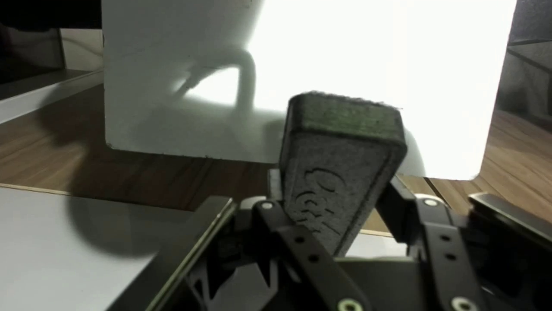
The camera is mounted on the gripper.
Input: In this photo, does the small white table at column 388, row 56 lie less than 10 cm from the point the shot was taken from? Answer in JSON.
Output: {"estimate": false}
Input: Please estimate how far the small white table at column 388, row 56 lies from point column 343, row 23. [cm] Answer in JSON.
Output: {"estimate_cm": 4.0}
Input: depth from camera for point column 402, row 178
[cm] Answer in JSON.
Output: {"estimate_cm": 59.8}
